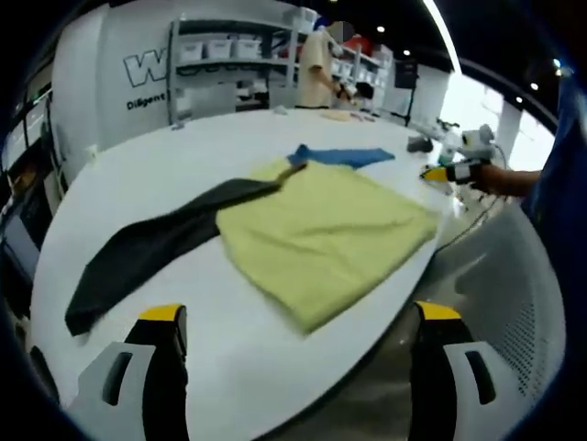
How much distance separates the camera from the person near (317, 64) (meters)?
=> 1.110 meters
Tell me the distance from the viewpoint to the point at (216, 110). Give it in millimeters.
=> 1618 millimeters
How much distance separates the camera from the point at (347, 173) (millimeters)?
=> 447 millimeters
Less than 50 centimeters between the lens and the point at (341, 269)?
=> Yep
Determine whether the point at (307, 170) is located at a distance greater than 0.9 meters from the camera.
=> Nope
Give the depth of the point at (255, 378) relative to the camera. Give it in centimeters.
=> 13.0 centimeters
